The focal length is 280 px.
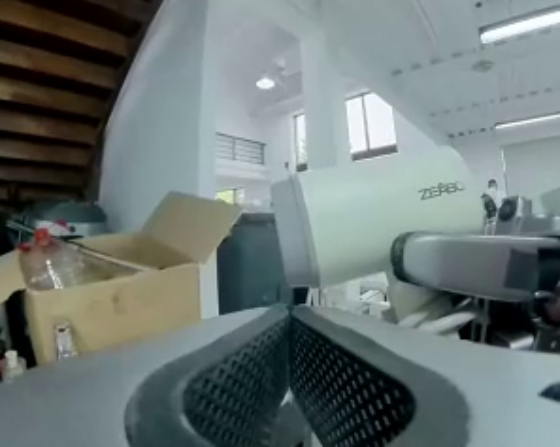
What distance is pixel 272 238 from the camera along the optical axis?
1.738m

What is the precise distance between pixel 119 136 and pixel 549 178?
7.363 m

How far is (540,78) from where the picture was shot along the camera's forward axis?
9.131ft

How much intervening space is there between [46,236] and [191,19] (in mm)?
1417

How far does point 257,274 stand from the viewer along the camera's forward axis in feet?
5.357

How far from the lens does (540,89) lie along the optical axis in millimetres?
3142

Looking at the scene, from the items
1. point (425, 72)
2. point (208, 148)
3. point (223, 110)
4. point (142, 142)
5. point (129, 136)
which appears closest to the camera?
point (208, 148)

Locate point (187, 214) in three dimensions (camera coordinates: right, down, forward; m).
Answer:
(-0.413, -0.035, 1.246)

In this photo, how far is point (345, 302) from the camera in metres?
1.582

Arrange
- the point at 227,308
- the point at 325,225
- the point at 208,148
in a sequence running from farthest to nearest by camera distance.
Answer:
the point at 227,308, the point at 208,148, the point at 325,225

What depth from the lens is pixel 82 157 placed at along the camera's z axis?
7.398 feet

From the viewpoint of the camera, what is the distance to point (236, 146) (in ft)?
13.723

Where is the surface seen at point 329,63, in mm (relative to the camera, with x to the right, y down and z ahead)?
(356, -1144, 1804)

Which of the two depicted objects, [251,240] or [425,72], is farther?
[425,72]

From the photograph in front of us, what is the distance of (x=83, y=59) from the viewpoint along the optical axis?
61.60 inches

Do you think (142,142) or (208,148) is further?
(142,142)

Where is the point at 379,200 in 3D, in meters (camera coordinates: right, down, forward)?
(0.054, -0.011, 0.149)

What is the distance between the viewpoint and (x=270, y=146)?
4.419 metres

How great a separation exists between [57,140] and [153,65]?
1.193m

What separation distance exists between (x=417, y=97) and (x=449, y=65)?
3.385 ft

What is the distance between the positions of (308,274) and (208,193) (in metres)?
1.231

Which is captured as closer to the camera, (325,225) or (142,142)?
(325,225)

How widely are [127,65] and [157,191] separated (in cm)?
101.5
